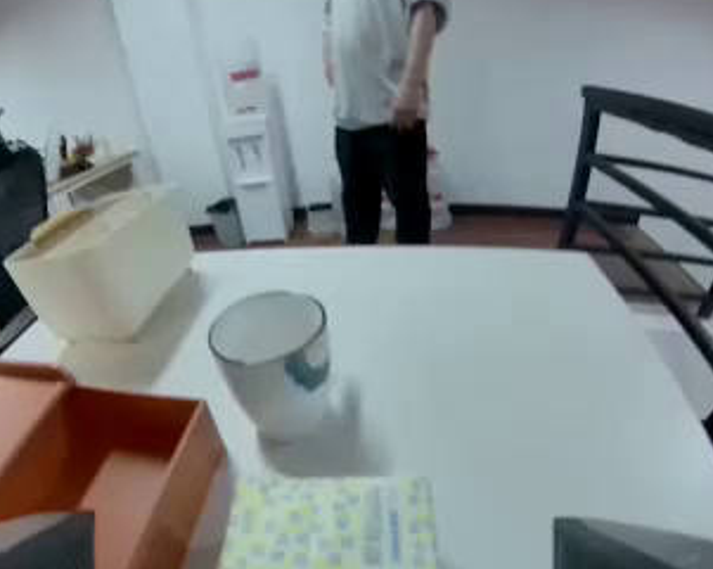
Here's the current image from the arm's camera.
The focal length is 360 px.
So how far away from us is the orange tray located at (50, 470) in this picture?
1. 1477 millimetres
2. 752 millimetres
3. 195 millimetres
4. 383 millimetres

3

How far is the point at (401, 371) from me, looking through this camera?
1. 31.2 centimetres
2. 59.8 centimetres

1

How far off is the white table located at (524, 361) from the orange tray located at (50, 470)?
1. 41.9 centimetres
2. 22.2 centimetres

1

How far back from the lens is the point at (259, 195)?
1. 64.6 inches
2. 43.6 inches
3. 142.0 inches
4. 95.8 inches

4

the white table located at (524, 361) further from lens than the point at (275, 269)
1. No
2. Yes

1

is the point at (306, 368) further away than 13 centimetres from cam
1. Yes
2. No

1

